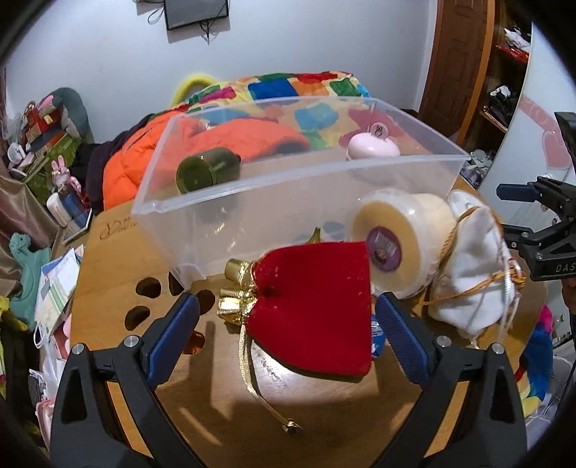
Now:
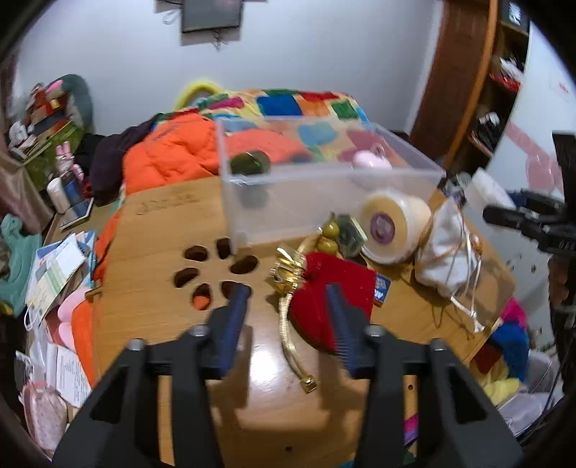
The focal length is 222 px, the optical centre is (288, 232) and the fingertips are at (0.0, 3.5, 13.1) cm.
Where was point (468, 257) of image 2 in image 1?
[505, 292]
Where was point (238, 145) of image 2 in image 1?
[214, 141]
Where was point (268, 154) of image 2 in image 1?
[239, 151]
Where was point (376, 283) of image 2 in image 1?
[372, 329]
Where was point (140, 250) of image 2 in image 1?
[100, 283]
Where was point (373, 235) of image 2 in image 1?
[373, 258]
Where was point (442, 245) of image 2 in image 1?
[467, 277]
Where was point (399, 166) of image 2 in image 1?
[407, 150]
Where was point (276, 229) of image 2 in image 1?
[239, 254]
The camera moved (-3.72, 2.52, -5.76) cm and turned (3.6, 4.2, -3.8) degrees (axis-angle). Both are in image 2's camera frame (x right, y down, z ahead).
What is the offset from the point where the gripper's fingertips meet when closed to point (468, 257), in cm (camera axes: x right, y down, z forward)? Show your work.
Same point in image 1: (505, 292)
Lens distortion: too large to triangulate
Depth ≈ 14.2 cm
Right of the camera ≈ 15.5 cm
Down from the camera ≈ 2.1 cm
From the fingertips = (right, down, depth) - fingertips = (15.5, 2.1, 14.2) - (0.0, 3.5, 13.1) = (15.5, -1.4, 1.1) cm
Would the fingertips close on that exact spot? no
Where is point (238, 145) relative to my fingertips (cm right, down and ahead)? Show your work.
Same point in image 1: (214, 141)
Lens distortion: too large to triangulate
Depth ≈ 28.0 cm
Right of the camera ≈ -6.7 cm
Down from the camera ≈ -11.8 cm
From the fingertips = (right, down, depth) - fingertips = (-6.7, -11.8, 28.0) - (0.0, 3.5, 13.1) = (-6.7, -15.3, 14.9) cm
Would the fingertips close on that exact spot? no
